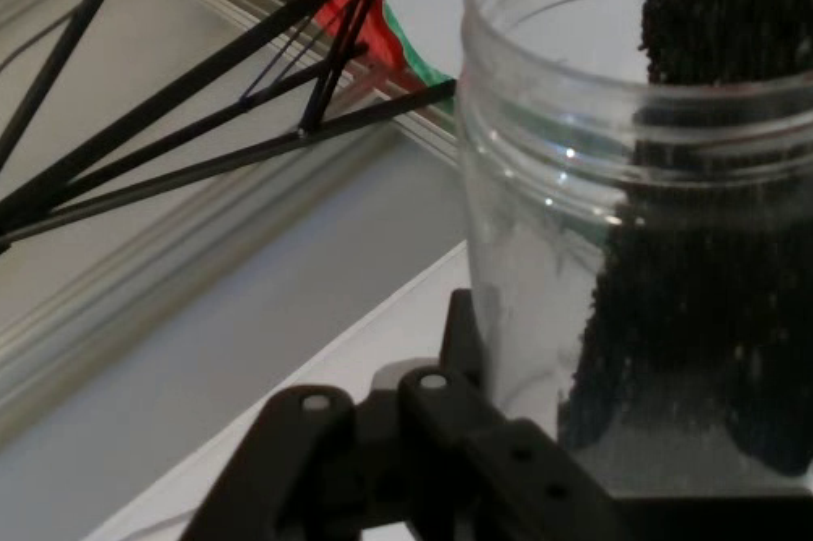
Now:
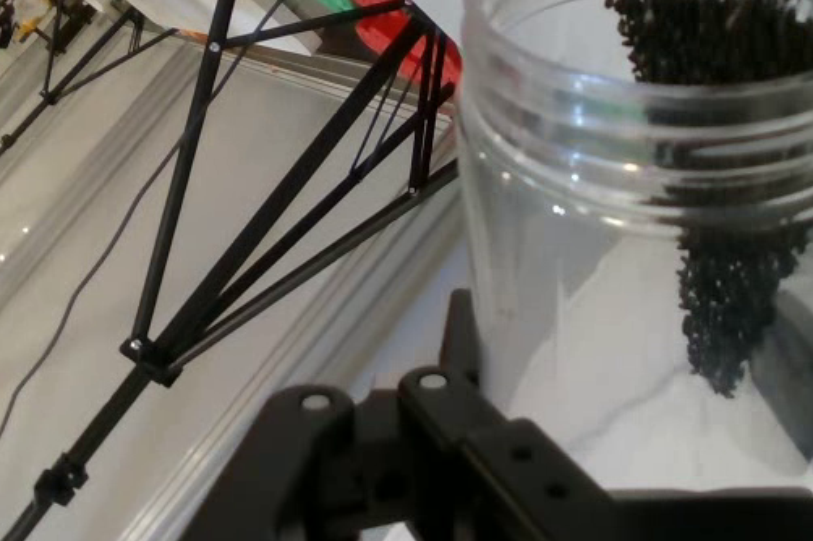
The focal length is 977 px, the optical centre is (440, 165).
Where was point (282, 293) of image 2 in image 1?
[138, 197]
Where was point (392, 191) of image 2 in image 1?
[280, 128]
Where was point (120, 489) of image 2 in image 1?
out of view
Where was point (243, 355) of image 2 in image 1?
[75, 252]
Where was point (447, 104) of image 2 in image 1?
[355, 61]
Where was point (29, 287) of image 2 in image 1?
out of view
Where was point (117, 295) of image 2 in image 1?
out of view
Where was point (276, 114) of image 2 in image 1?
[174, 24]
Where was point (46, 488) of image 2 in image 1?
out of view
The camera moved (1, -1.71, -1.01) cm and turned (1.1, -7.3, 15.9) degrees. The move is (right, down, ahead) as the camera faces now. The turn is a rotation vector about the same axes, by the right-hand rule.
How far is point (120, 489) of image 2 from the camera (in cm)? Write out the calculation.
In image 1: out of view, so can't triangulate
Estimated depth ≈ 132.7 cm
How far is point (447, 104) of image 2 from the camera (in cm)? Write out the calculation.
In image 1: (355, 61)
Lens distortion: small
Corrected for the turn = (355, 61) rotated by (-1.1, 7.3, -15.9) degrees = (456, 90)
Disparity in y = 90 - 104 = -14 px
Pixels from centre = 90 - 165 = -75 px
Depth = (focal length × move down - pixels from centre × move ahead) / disparity = (977 × (-1.71) - (-75) × (-1.01)) / (-14) = (-1670.67 - 75.75) / (-14) = -1746.42 / (-14) = 124.7 cm
